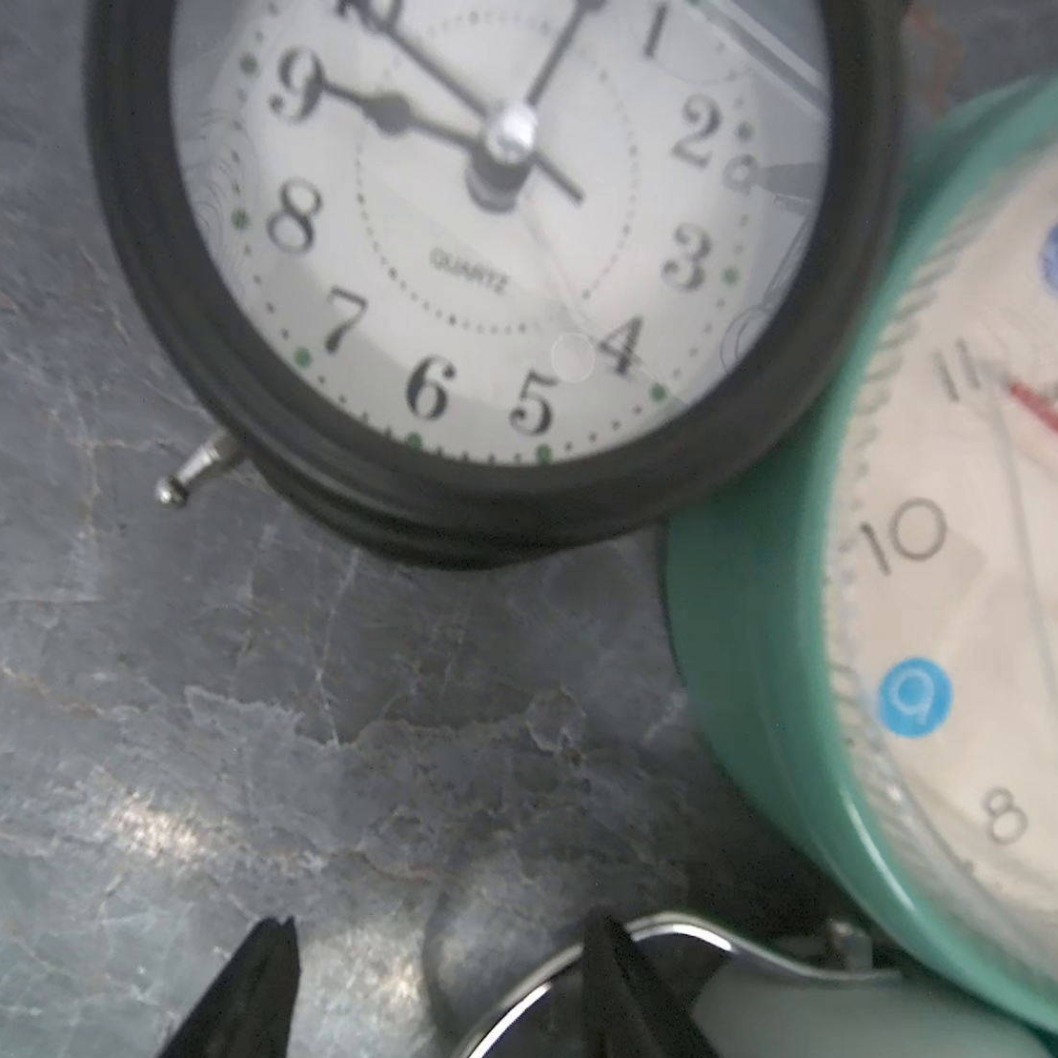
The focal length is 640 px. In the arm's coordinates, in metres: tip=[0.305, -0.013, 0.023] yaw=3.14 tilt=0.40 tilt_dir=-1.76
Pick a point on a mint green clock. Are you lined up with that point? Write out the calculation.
Mint green clock: at (1012, 609)
Spot straight below the gripper: (430, 869)
Offset right in the picture: about 0.077 m
Offset up in the picture: about 0.046 m
Picture right, in the arm's axes = (cos(yaw), sin(yaw)) = (cos(3.14), sin(3.14)) = (-1.000, 0.002)
Picture up, in the arm's axes = (-sin(yaw), cos(yaw)) = (-0.002, -1.000)
Move = offset right * picture right + offset up * picture up = 0.077 * (-1.000, 0.002) + 0.046 * (-0.002, -1.000) = (-0.077, -0.046) m
New position = tip + move = (0.305, -0.013) + (-0.077, -0.046) = (0.228, -0.059) m
Length of the move = sqrt((-0.077)^2 + (-0.046)^2) = 0.090 m
Lined up (within 0.02 m)? 0.090 >= 0.02, so no
